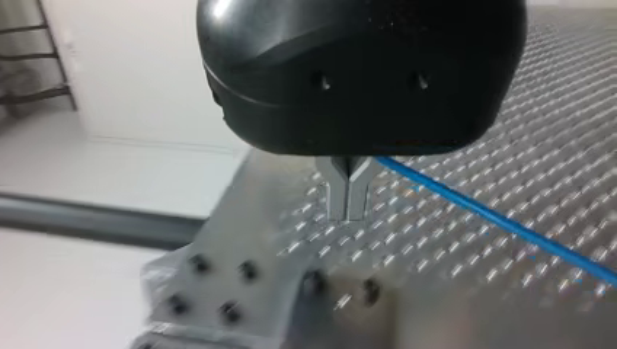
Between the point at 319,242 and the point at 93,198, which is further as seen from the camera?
the point at 93,198

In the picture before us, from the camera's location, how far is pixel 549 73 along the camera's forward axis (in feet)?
1.675

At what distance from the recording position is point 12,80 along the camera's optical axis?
176.7 cm

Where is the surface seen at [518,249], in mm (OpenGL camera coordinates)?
(129, -39, -280)

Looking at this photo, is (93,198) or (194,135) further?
(194,135)

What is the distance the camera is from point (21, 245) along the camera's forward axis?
1261 millimetres

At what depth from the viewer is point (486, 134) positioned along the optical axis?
1.305ft

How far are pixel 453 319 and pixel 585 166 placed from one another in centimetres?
20.7

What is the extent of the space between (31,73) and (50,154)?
1.394 ft

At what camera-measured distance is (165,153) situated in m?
1.631

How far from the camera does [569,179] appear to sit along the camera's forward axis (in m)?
0.342

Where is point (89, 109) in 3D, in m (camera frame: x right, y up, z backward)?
(-0.819, 0.287, -1.622)

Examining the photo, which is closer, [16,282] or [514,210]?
[514,210]

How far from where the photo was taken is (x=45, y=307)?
108.5cm

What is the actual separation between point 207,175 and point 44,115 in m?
0.876

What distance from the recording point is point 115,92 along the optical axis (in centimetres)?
155.9

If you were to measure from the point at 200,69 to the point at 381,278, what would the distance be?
1334 millimetres

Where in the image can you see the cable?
(502, 220)
